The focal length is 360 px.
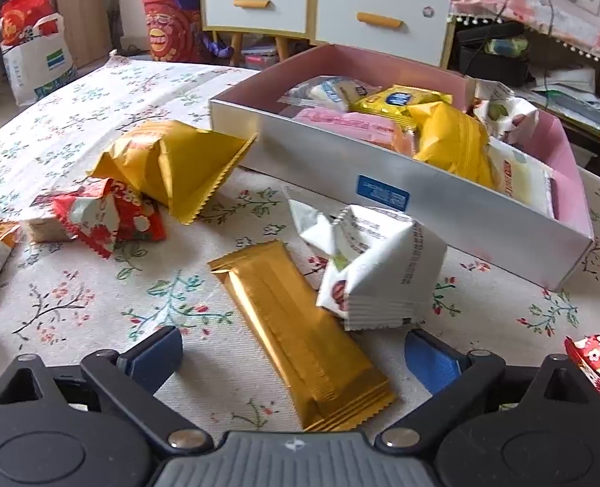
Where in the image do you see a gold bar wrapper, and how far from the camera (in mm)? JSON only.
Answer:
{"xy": [301, 336], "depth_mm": 146}

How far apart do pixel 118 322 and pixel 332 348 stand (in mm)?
103

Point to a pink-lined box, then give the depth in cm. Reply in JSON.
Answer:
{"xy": [442, 206], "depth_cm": 18.4}

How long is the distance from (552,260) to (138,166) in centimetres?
24.6

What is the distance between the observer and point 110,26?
4.885 feet

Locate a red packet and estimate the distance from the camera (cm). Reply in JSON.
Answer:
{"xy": [111, 215], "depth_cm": 17.7}

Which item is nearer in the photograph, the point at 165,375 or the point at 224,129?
the point at 165,375

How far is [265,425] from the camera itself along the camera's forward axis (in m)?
0.13

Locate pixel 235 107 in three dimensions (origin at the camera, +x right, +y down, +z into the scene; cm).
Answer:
(-3.9, -8.4, 21.0)

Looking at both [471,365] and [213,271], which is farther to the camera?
[213,271]

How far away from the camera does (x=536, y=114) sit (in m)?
0.23

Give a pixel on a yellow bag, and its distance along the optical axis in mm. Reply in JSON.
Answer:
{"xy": [170, 161], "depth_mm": 181}

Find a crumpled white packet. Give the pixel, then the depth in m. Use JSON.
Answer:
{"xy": [381, 269], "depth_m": 0.119}

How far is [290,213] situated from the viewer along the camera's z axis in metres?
0.21

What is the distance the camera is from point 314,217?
146mm

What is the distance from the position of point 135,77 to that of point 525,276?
1.505ft

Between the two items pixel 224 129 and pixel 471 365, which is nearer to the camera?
pixel 471 365

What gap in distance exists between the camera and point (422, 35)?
779mm

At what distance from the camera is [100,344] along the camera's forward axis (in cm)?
14.9

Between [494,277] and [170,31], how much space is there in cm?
136.1

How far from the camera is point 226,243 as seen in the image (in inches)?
7.60

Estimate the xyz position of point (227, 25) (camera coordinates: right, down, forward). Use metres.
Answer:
(-0.226, -0.693, 0.985)
